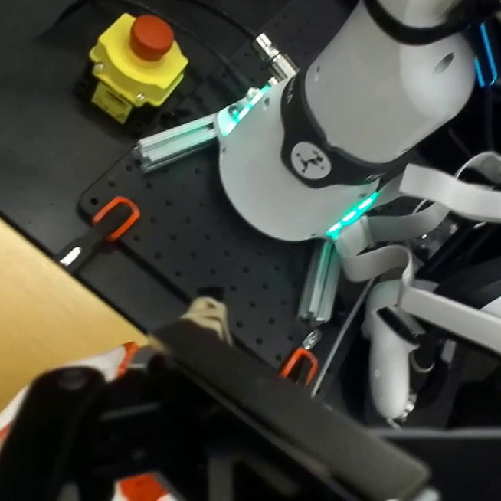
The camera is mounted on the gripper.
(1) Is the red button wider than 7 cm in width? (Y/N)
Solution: N
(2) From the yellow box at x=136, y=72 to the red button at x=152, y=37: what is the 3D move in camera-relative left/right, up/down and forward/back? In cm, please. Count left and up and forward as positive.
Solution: [-1.6, 3.0, -0.6]
